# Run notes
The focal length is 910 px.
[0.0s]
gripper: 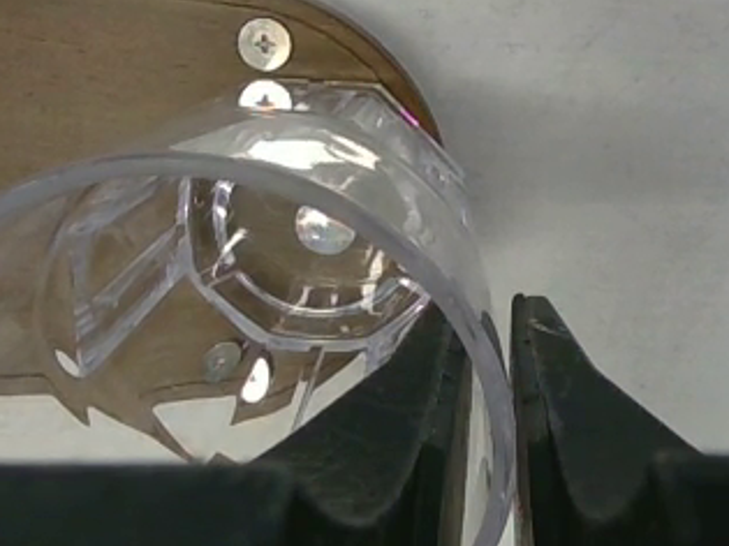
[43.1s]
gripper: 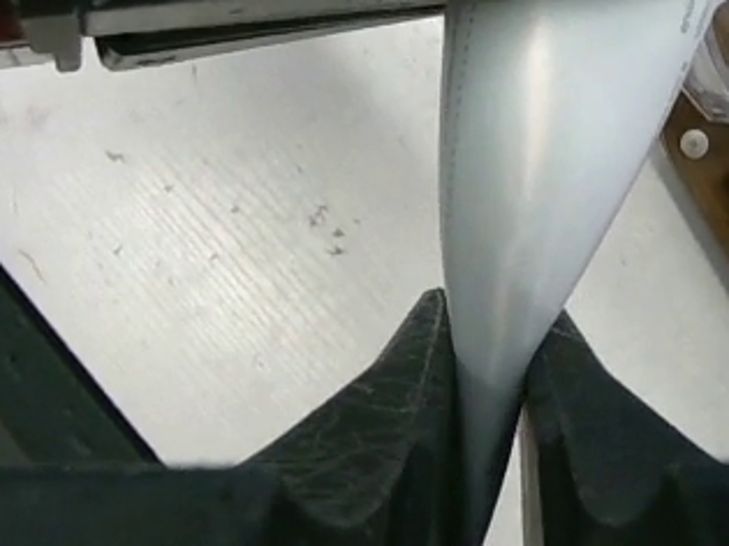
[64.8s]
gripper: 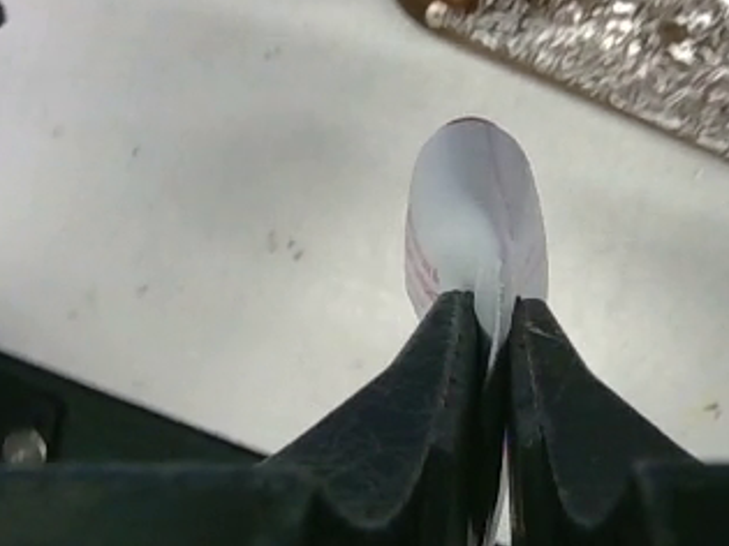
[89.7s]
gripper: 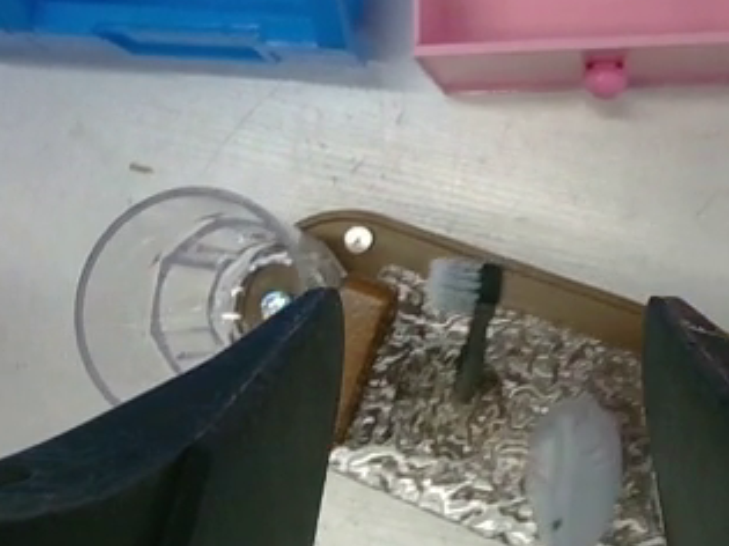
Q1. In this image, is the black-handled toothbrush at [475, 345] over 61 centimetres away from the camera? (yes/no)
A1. No

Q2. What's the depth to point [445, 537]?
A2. Approx. 41.4 centimetres

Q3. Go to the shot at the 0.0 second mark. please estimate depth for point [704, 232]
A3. Approx. 22.9 centimetres

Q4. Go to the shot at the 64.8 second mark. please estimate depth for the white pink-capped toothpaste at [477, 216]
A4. Approx. 16.0 centimetres

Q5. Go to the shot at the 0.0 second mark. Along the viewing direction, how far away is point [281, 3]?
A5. Approx. 19.2 centimetres

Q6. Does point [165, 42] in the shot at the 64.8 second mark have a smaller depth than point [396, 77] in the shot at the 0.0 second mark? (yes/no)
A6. No

